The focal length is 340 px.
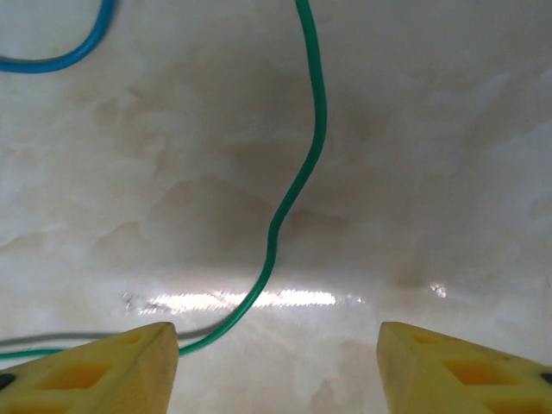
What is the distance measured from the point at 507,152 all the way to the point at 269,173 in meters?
0.07

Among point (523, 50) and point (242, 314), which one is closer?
point (523, 50)

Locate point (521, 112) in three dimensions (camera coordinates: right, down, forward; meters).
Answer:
(0.069, -0.027, 0.094)

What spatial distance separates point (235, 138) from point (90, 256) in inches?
2.71

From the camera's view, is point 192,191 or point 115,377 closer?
point 115,377

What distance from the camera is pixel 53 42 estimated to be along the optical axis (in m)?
0.10

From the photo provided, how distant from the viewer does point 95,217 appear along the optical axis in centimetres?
11.7

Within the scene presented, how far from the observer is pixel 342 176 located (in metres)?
0.10

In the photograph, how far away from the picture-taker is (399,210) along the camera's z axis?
0.10 meters

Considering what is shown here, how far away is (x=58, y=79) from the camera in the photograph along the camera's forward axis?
0.11m

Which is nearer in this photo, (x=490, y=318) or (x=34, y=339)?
(x=490, y=318)

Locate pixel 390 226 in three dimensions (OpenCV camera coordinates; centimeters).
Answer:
(3.6, 0.5, 10.6)

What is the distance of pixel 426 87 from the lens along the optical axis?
95 millimetres

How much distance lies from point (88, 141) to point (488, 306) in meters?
0.14

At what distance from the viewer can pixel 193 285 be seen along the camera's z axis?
0.391 ft

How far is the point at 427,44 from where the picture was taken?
0.09 meters

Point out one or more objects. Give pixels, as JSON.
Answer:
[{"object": "green cable", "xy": [297, 181]}, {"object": "blue cable", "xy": [52, 60]}]

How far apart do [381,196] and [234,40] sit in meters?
0.06
